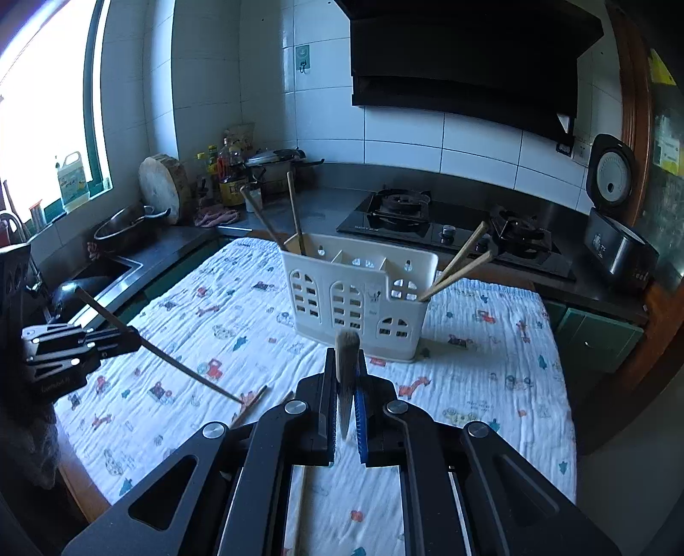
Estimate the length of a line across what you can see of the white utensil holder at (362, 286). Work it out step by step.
Actual size ≈ 18.3 cm
Edge pixels: (287, 276), (426, 310)
Size in pixels = √((426 - 287)² + (310 - 276)²) = 143 px
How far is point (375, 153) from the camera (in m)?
1.016
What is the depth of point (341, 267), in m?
0.296
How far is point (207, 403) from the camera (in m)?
0.296
